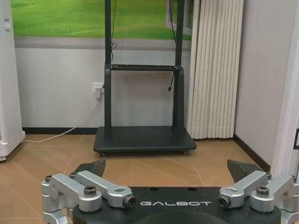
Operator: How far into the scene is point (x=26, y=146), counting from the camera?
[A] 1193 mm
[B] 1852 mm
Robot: [B]
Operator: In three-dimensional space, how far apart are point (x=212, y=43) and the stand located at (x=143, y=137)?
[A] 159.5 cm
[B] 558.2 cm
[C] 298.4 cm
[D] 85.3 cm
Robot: [D]
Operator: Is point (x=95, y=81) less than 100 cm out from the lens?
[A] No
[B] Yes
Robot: [A]
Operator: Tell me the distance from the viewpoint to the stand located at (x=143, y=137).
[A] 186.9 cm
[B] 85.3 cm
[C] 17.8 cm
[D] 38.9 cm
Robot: [A]
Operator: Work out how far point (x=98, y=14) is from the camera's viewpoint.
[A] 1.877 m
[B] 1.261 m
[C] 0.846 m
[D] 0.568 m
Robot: [A]
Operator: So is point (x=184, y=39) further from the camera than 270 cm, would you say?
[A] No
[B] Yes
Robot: [A]
